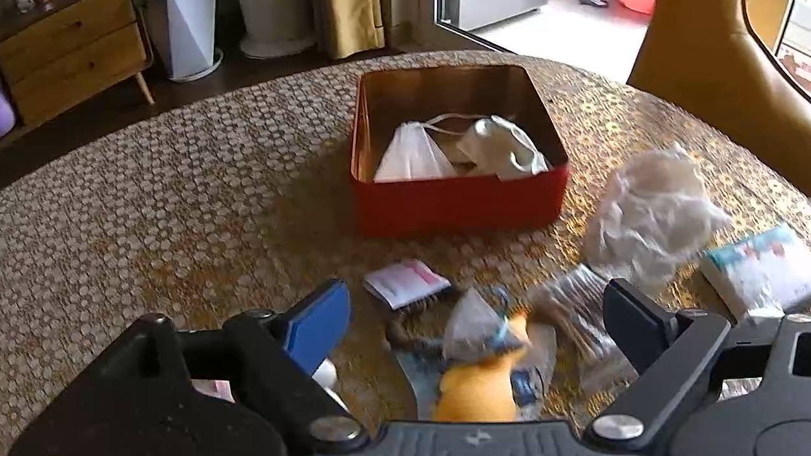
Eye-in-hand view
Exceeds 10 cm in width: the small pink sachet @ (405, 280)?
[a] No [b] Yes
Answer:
[a] No
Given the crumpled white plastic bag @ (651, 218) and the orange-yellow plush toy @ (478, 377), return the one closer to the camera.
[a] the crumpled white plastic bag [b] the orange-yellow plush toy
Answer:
[b] the orange-yellow plush toy
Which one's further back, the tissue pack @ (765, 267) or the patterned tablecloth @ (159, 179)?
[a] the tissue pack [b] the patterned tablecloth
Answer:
[b] the patterned tablecloth
